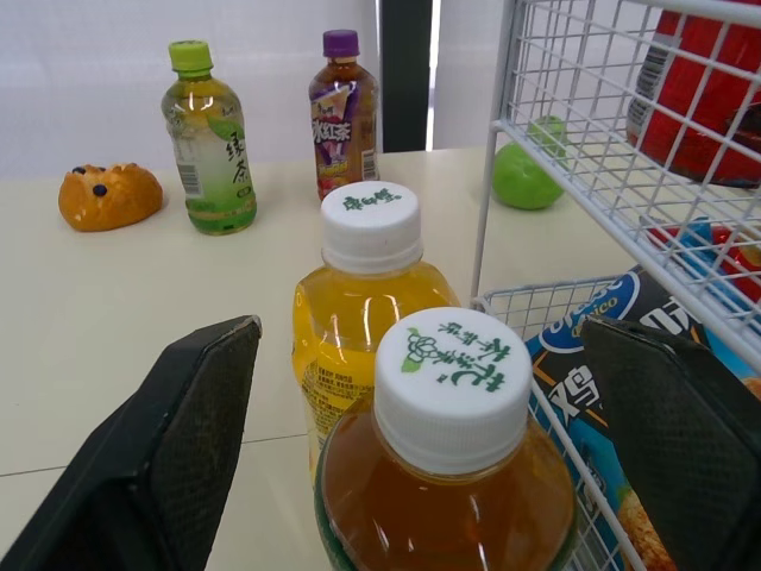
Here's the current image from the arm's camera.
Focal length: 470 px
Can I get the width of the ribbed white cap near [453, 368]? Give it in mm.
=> 28
